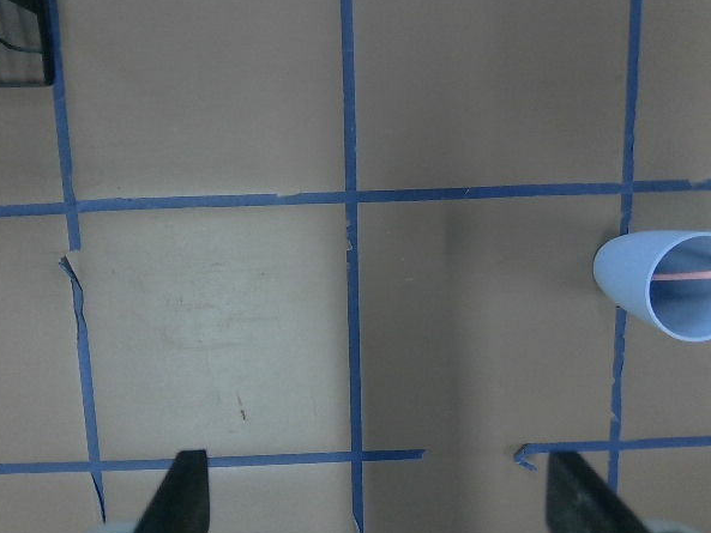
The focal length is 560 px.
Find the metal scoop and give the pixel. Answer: I can't spot any metal scoop.
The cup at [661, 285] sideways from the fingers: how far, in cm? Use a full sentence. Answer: To line the gripper up with the cup at [661, 285], it needs to move 27cm right.
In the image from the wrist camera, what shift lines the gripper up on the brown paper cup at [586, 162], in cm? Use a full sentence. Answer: I can't find the brown paper cup in this picture.
